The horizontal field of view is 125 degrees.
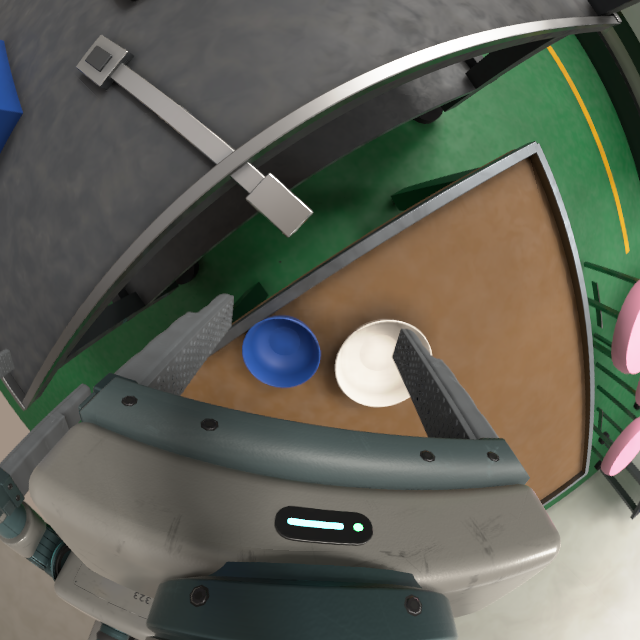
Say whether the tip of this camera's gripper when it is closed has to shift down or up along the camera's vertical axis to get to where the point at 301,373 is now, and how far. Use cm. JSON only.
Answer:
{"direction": "down", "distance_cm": 7.3}

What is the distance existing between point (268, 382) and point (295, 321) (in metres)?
0.104

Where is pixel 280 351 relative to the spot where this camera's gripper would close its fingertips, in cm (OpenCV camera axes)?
(-5.7, 4.2, 23.3)

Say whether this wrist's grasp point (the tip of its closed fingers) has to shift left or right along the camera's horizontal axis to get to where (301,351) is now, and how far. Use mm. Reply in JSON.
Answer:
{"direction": "left", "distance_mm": 25}

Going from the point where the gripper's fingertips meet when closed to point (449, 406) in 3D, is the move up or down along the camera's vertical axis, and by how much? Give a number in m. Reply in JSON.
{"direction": "down", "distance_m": 0.034}

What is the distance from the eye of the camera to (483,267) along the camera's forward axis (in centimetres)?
40.0

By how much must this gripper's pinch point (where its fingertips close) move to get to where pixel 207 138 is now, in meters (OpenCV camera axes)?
(-0.111, -0.189, 0.036)

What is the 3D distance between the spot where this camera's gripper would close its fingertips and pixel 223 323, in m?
0.064

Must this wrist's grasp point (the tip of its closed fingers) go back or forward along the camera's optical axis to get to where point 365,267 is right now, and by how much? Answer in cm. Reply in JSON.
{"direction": "forward", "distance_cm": 19.6}

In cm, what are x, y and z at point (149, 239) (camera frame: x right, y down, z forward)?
(-18.3, -8.7, 27.2)

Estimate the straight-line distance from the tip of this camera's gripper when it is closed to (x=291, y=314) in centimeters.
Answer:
22.4

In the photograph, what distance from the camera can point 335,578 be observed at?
0.033m

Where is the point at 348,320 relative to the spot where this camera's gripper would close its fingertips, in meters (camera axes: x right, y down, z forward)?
(0.045, -0.005, 0.223)

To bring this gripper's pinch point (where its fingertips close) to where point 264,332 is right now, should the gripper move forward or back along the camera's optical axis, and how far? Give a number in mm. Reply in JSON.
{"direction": "forward", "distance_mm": 217}

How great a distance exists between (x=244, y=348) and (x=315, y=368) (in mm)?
102

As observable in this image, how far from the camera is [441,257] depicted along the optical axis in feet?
1.302

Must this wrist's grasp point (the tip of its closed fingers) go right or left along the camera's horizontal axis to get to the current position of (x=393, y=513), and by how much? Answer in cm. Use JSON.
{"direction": "right", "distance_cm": 1.9}

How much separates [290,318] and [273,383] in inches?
4.09

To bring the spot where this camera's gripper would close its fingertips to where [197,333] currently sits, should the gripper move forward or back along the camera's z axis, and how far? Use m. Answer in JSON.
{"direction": "back", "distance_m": 0.071}

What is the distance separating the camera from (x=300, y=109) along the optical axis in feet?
0.754
